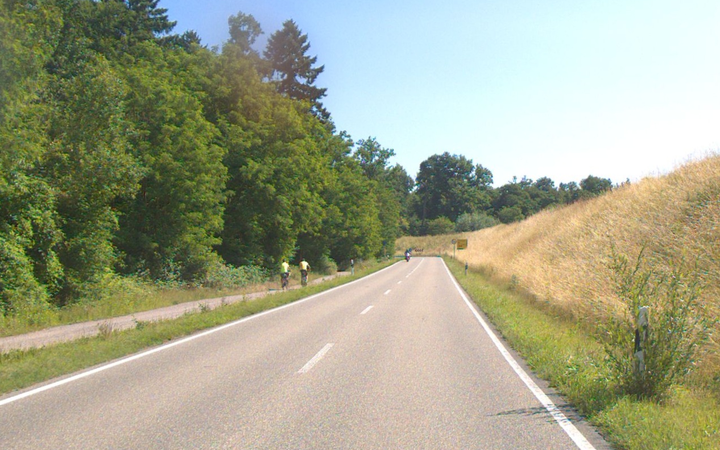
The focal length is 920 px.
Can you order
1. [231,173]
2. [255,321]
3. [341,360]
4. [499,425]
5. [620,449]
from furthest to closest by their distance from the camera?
[231,173] > [255,321] > [341,360] > [499,425] > [620,449]

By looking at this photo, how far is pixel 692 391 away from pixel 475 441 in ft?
11.1

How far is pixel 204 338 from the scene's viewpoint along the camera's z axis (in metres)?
17.1

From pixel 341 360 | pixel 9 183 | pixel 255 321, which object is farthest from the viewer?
pixel 9 183

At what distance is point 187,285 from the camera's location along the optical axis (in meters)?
43.6

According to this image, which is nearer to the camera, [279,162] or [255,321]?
[255,321]

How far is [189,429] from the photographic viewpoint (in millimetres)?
8172

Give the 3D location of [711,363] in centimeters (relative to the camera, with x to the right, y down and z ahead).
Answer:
(422, 159, 1074)

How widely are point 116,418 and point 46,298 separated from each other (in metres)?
19.4

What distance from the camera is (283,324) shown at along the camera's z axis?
2034 cm

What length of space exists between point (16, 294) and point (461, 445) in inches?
761

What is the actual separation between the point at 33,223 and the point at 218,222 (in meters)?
20.6

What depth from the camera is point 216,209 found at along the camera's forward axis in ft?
152

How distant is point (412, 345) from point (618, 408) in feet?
25.5

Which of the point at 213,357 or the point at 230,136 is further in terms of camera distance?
the point at 230,136

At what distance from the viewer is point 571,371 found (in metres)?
10.3

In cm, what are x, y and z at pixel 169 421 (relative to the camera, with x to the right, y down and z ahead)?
(-176, 173, 857)

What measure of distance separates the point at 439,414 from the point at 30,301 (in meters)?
18.2

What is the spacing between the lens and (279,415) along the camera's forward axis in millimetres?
8885

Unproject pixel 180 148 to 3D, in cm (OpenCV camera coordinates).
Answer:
(-927, -374, 4859)

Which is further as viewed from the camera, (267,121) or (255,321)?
(267,121)

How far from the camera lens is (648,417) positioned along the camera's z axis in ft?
24.6

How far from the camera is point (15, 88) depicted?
2054 cm
